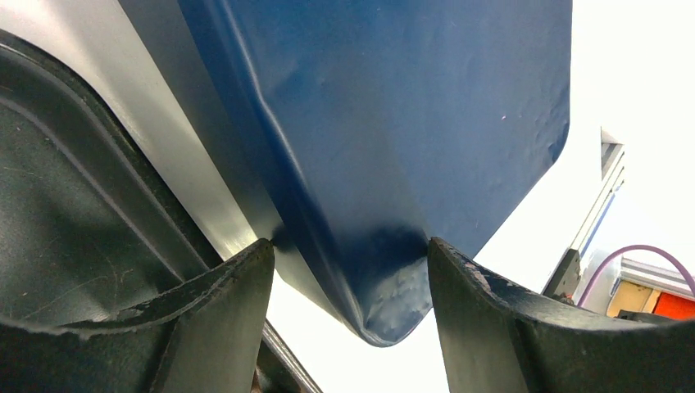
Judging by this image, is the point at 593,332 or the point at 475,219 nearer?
the point at 593,332

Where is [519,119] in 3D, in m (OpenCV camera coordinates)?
(0.085, -0.040, 0.181)

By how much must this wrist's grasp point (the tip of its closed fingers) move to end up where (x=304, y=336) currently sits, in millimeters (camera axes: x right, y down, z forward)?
(-25, 58, 46)

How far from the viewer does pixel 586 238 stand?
50.7 cm

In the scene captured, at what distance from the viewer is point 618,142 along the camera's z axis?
554 millimetres

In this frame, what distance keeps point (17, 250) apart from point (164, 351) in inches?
3.38

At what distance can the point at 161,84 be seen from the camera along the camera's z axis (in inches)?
4.97

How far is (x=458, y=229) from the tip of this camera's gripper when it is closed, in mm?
52

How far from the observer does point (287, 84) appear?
9.1cm

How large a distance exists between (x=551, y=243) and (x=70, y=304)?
1.475ft

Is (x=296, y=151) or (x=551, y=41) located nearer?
(x=296, y=151)

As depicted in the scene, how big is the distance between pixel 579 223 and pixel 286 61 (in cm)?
51.3

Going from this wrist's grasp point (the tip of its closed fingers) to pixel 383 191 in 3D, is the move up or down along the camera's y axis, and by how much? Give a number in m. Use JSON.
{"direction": "up", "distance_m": 0.021}

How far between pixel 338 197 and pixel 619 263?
786 mm

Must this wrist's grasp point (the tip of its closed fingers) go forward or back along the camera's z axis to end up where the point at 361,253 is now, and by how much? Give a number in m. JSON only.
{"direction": "back", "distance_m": 0.029}

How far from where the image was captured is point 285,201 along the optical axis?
10.5 cm

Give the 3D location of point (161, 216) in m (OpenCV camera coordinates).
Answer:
(-0.062, 0.006, 0.115)

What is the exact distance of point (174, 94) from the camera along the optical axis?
0.120 m

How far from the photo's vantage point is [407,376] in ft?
0.897

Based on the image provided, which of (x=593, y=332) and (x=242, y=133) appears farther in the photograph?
(x=242, y=133)

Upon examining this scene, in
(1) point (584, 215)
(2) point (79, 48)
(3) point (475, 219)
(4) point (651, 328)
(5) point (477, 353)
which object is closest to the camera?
(4) point (651, 328)

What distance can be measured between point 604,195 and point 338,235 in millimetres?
569

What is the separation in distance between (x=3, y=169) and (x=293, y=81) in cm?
9.1

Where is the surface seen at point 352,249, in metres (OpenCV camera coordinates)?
(0.000, 0.017, 0.117)

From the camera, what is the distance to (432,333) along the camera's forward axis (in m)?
0.284

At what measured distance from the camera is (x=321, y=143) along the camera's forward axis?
10.2 cm

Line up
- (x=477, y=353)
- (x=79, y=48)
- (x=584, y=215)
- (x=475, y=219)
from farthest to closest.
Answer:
(x=584, y=215), (x=475, y=219), (x=79, y=48), (x=477, y=353)
